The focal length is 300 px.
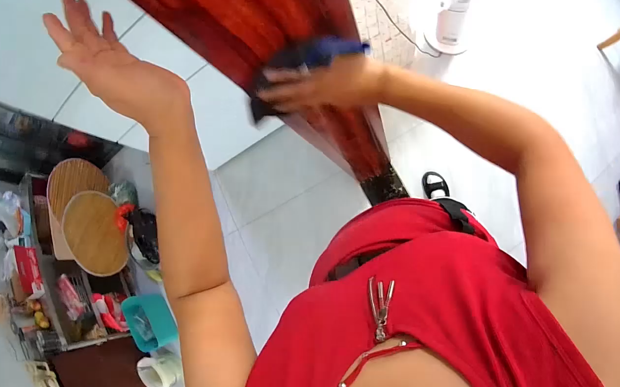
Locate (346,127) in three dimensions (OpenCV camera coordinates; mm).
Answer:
(93, -169, 752)

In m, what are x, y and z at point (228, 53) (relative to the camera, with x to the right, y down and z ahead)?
(-0.098, -0.160, 0.316)

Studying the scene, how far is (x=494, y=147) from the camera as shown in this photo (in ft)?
0.999

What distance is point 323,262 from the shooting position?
459 millimetres

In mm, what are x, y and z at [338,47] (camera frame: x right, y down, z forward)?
(33, -176, 334)

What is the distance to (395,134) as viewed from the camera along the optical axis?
4.631 ft

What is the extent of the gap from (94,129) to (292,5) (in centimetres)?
107.7

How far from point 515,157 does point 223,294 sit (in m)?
0.381

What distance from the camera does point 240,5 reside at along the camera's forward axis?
25.3 cm

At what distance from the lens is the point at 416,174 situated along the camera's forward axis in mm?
1396

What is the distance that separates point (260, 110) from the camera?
0.420 metres

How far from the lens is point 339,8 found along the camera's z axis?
31.7 centimetres

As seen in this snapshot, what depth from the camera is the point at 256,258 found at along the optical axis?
4.992 feet

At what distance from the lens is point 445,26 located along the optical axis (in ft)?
4.125

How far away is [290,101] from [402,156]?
1102 mm
